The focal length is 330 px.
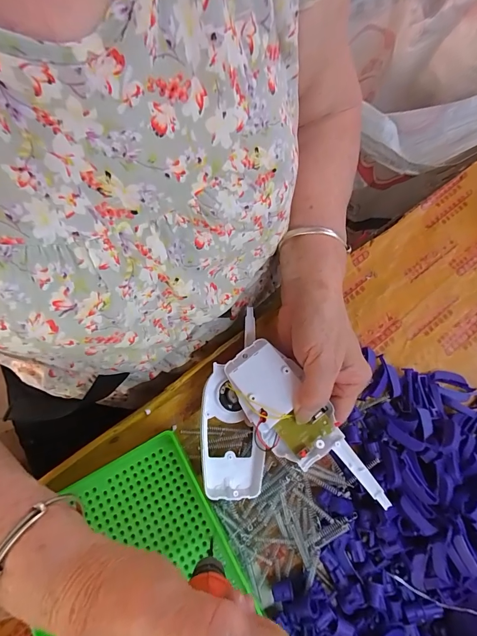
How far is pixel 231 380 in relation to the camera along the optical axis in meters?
0.295

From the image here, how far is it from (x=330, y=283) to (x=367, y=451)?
15.8cm

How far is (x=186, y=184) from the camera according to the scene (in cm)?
20.0

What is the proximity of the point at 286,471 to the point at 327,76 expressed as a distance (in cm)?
36.7

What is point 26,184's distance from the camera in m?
0.154

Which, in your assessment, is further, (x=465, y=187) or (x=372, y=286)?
(x=465, y=187)

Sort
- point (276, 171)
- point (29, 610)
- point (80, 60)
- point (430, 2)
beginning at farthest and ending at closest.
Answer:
point (430, 2)
point (276, 171)
point (29, 610)
point (80, 60)

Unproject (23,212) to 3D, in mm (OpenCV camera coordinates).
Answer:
(-105, -51, 163)

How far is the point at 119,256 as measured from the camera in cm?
20.1

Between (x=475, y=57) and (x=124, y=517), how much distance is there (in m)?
0.715

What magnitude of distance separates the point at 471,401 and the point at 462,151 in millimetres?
326

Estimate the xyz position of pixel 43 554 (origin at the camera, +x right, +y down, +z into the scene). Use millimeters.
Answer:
(-102, 123, 174)

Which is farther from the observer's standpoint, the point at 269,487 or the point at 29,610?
the point at 269,487

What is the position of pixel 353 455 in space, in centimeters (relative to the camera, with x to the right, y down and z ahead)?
(9.5, 11.3, 27.5)

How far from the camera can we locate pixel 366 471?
0.271 m

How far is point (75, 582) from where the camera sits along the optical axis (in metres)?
0.165

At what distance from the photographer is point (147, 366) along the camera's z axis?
0.291 meters

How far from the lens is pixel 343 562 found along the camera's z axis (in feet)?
0.943

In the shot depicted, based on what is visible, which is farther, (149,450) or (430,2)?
(430,2)

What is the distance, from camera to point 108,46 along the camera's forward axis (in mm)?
149

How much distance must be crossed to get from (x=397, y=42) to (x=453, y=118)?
8.96 inches

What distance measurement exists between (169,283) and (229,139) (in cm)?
9.9

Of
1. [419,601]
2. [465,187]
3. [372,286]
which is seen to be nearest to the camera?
[419,601]
